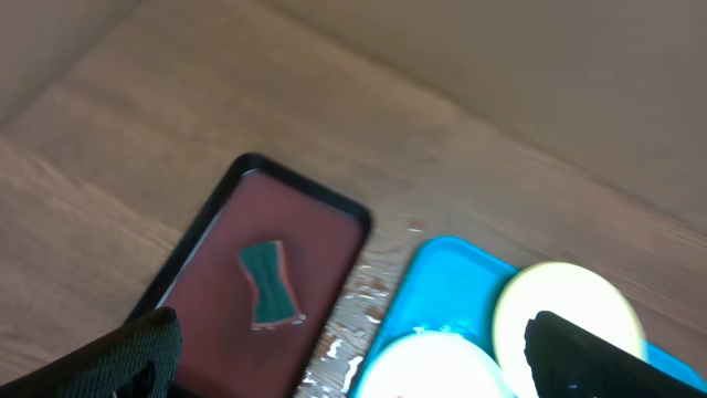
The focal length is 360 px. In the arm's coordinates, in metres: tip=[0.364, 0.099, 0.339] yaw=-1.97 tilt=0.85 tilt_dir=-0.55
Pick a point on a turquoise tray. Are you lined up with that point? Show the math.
Turquoise tray: pixel (443, 275)
Going straight down, the gripper lands at: (300, 338)
Gap right in the picture ≈ 0.175 m
Gap up in the picture ≈ 0.076 m
Picture right, in the arm's axes = (cos(yaw), sin(yaw)) = (cos(-1.97), sin(-1.97)) = (-0.389, -0.921)
Picture up, in the arm's axes = (-sin(yaw), cos(yaw)) = (0.921, -0.389)
Move = gap right · picture right + gap up · picture up = 0.175 · (-0.389, -0.921) + 0.076 · (0.921, -0.389) = (0.002, -0.191) m
Target = tip + move = (0.364, 0.099) + (0.002, -0.191) = (0.366, -0.092) m
Length of the move = √(0.002² + (-0.191)²) = 0.191 m
Lined up (within 0.02 m)? 0.191 ≥ 0.02, so no
